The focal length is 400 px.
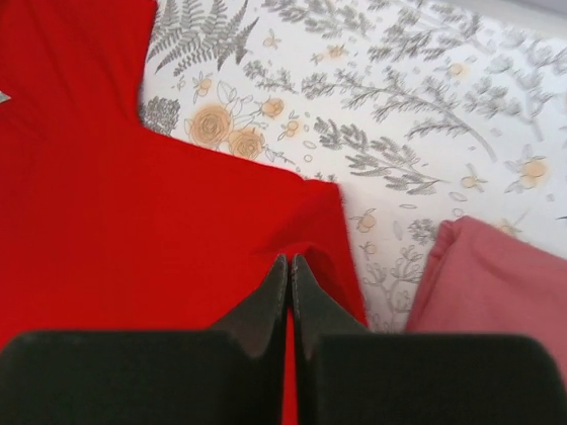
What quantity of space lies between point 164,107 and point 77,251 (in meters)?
0.147

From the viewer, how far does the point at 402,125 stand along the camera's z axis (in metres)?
0.295

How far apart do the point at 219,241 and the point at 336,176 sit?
0.102m

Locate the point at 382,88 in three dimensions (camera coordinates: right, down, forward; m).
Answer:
(0.077, -0.097, 0.308)

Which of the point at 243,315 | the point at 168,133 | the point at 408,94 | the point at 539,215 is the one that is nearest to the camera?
the point at 243,315

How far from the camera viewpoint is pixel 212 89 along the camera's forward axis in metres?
0.357

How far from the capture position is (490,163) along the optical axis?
0.885 ft

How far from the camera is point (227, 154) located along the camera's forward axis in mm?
334

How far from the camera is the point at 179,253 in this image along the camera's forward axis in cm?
31.3

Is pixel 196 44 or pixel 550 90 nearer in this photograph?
pixel 550 90

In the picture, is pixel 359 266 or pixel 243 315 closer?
pixel 243 315

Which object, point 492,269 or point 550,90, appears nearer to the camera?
point 492,269

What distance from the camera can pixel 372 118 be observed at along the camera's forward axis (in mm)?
304

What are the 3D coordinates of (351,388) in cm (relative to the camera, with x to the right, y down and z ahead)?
(0.5, 1.4, 3.1)

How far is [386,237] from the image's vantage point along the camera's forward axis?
27.8 centimetres

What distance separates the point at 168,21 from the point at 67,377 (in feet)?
1.394

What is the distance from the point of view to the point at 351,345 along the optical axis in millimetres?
33

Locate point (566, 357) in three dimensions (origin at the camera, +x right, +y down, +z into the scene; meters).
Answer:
(0.151, 0.078, 0.206)

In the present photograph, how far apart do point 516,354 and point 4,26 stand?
0.488 metres

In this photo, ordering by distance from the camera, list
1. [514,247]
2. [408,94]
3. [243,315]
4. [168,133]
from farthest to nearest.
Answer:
1. [168,133]
2. [408,94]
3. [514,247]
4. [243,315]

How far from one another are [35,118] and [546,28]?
0.441 meters

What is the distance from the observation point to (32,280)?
0.343m

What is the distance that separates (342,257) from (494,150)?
0.129 meters
